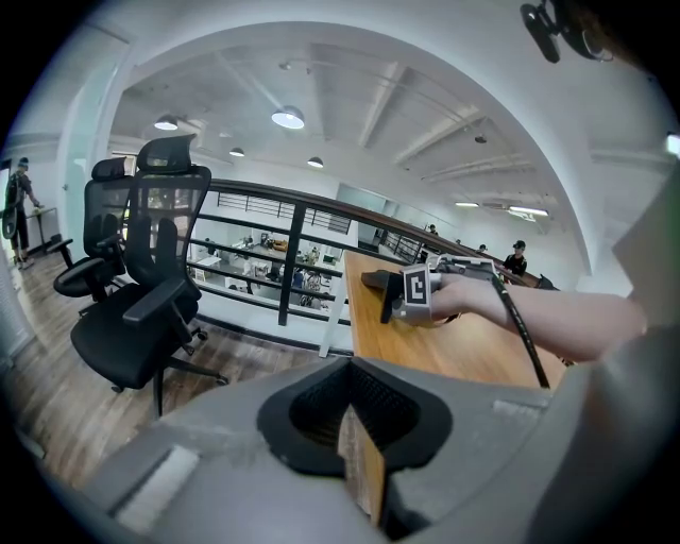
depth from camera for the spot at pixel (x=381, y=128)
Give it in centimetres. 355.1 cm
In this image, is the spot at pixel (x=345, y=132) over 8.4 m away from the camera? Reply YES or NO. NO
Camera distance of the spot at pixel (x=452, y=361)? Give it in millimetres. 266 mm
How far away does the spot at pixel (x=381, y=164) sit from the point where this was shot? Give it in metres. 5.299 m
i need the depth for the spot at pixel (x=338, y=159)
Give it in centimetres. 519.8 cm
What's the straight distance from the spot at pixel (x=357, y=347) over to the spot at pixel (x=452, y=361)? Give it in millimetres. 206 mm
